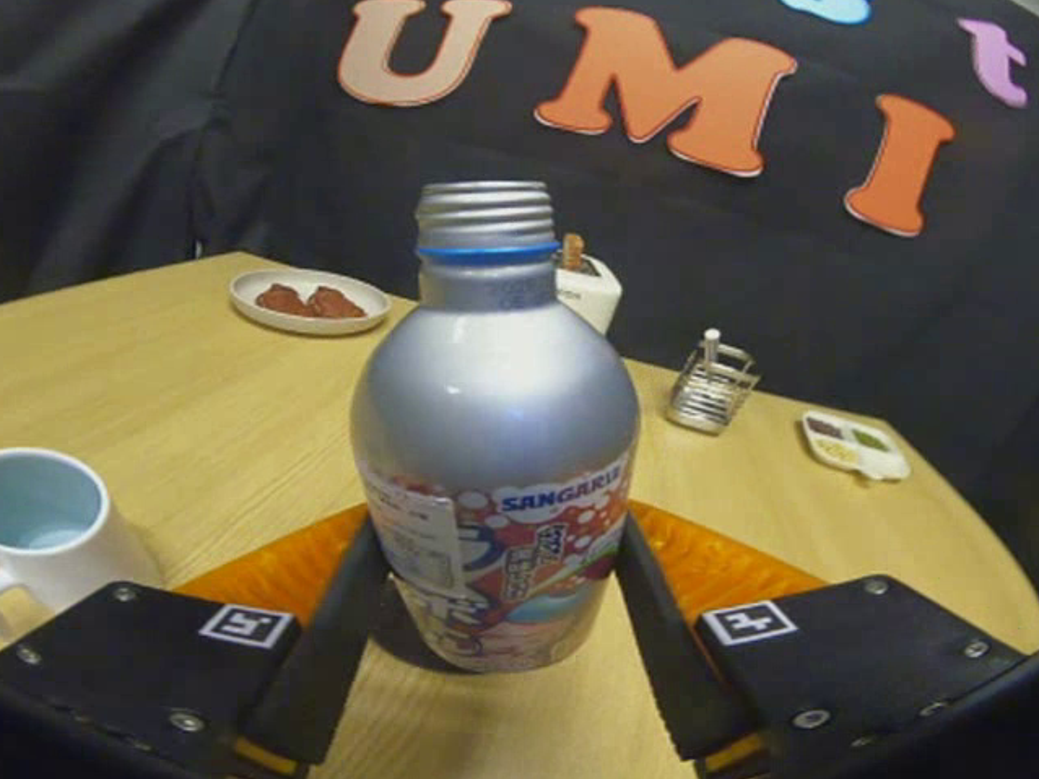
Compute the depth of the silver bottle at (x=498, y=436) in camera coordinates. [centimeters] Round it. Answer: 10 cm
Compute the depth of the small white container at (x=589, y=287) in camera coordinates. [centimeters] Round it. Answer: 59 cm
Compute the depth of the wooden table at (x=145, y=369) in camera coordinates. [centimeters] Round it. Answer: 41 cm
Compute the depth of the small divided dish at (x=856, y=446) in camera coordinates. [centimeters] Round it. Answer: 59 cm
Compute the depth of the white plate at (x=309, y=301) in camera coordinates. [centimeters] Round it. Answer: 71 cm
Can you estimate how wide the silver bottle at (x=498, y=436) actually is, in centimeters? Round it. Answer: 6 cm
